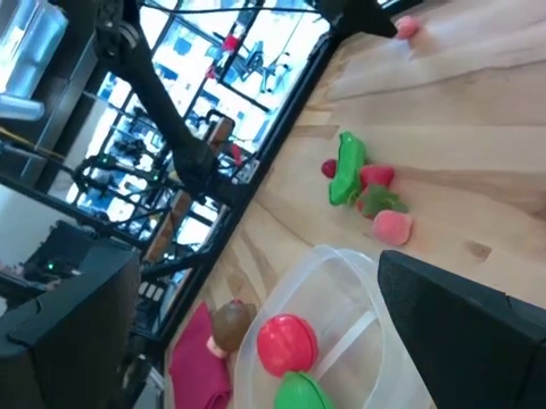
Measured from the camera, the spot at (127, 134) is 401 cm away.
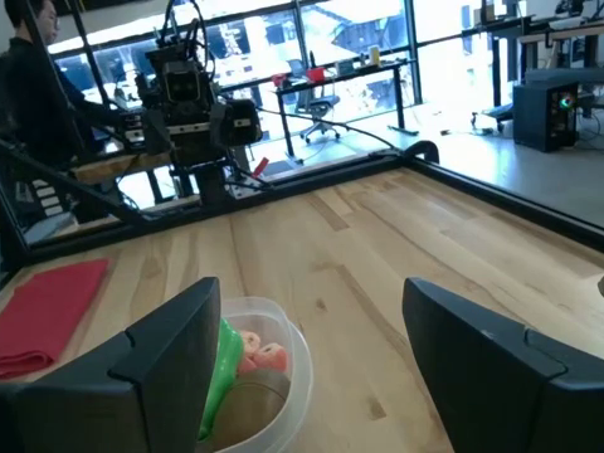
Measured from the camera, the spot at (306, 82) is 415 cm away.
